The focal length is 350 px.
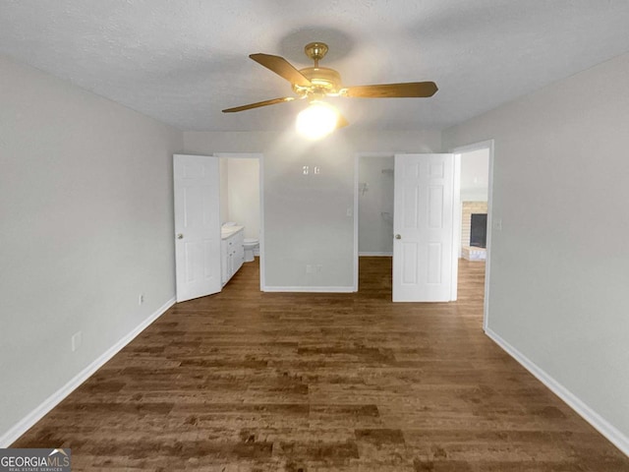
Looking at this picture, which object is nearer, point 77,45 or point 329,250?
point 77,45

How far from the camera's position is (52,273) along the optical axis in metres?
2.41

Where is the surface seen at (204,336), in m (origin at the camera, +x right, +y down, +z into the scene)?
(-1.12, 1.03, 3.56)

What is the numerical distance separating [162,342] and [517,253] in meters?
3.47

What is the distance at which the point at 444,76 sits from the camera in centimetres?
254

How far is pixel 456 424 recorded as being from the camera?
7.38 ft

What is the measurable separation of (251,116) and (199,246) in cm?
190

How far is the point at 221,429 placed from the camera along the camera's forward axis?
7.22 ft

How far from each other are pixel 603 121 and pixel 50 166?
12.0ft

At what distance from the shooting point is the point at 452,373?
287 cm

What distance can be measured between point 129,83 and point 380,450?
10.1 ft

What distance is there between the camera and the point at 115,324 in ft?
10.5

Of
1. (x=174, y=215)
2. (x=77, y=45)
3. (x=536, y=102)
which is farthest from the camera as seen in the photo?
(x=174, y=215)

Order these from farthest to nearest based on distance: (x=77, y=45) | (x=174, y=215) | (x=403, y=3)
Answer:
(x=174, y=215) > (x=77, y=45) > (x=403, y=3)

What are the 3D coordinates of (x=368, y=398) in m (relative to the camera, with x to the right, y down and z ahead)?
(0.39, 1.18, 2.52)

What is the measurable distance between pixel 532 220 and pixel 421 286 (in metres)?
1.96

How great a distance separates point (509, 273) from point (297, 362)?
2139 millimetres

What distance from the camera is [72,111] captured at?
2621 mm

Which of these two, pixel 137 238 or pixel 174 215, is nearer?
pixel 137 238

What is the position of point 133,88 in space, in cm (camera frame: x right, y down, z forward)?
(-147, -119, 281)

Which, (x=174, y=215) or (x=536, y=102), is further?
(x=174, y=215)

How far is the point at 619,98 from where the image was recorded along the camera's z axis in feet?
6.90

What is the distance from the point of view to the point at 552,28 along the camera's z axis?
5.84 ft
